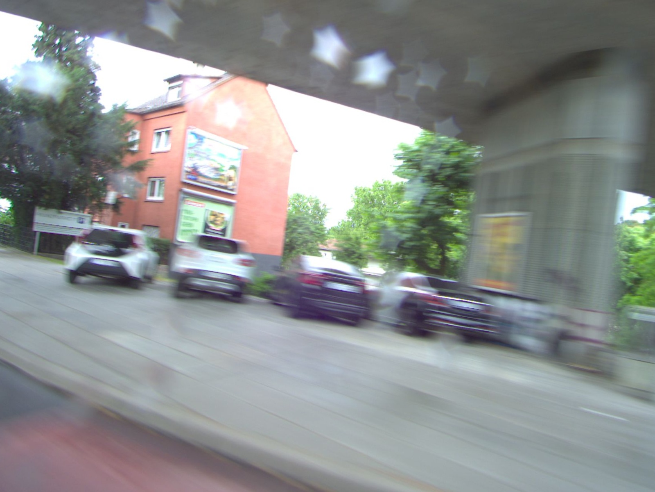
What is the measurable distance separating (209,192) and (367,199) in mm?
53658

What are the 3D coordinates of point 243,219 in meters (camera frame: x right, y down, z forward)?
(-5.42, -1.60, 25.85)

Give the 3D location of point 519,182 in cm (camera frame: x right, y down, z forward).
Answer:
(467, -149, 1002)

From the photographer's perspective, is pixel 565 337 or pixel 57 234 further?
pixel 57 234

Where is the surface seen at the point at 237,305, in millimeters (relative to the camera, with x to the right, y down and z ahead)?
(-2178, 1379, 9612)

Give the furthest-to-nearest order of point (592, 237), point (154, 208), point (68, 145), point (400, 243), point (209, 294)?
point (154, 208) > point (400, 243) > point (68, 145) > point (209, 294) > point (592, 237)

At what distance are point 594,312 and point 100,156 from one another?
18566mm

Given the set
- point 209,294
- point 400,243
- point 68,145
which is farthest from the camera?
point 400,243

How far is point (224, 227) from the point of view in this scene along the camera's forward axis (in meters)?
24.6

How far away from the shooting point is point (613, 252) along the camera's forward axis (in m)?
8.63

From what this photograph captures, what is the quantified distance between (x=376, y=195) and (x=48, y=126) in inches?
2351

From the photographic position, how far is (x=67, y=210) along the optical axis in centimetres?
1831

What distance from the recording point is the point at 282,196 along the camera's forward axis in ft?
93.3

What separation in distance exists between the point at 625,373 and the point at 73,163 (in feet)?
63.2

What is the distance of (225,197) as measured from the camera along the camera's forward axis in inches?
969

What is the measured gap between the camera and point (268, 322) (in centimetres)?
814

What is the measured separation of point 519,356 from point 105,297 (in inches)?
349

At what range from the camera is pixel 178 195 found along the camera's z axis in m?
22.2

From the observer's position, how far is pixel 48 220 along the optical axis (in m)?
17.5

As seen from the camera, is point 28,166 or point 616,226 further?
point 28,166

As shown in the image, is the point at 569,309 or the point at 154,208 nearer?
the point at 569,309

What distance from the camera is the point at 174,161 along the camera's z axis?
22.6m

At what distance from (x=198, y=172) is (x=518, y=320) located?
18812 mm
